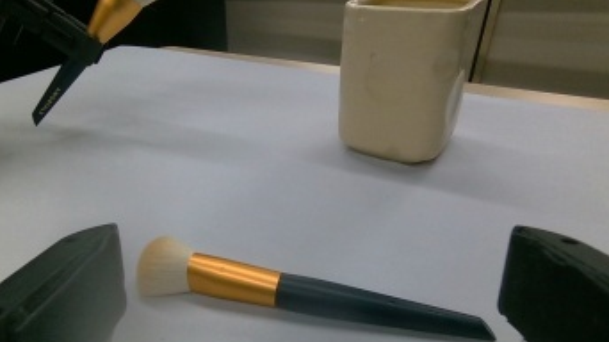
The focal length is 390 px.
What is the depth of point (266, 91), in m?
0.447
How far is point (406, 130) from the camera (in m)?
0.276
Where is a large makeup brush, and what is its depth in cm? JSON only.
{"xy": [177, 269], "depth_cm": 19.3}
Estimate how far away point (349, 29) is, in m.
0.264
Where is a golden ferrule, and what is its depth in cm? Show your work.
Pixel: (221, 278)
Edge pixels: (188, 270), (275, 290)
Span in pixels = √((275 - 188)² + (290 - 270)²) = 89 px
Actual span ≈ 4.5 cm
Distance = focal length · actual span / span in pixels = 390 · 4.5 / 89 = 19.7 cm
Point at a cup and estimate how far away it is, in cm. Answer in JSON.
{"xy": [408, 36], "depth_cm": 24.4}
